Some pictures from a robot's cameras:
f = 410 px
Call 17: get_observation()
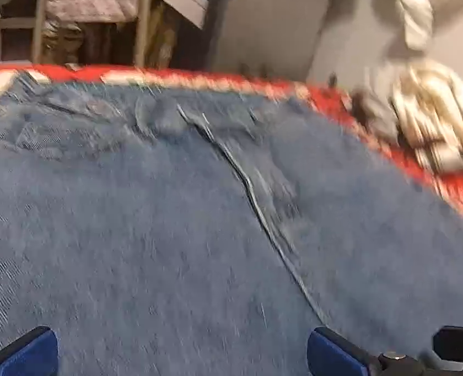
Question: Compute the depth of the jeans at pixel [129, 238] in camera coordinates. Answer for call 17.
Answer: About 21.9 cm.

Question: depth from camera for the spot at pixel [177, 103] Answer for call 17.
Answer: About 38.8 cm.

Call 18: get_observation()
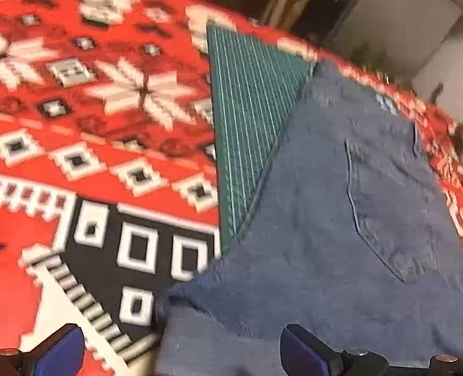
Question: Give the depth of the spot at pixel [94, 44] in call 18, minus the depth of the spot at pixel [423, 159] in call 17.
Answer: -9.9 cm.

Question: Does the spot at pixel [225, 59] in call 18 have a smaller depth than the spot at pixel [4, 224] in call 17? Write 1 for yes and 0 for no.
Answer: 0

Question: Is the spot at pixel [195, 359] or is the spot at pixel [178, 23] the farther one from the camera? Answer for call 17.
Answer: The spot at pixel [178, 23].

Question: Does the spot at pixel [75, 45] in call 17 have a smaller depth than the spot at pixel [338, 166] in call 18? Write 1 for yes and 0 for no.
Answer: 0

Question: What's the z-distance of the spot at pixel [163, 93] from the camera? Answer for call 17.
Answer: About 42.0 cm.

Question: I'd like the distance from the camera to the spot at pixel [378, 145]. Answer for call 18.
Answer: About 41.2 cm.

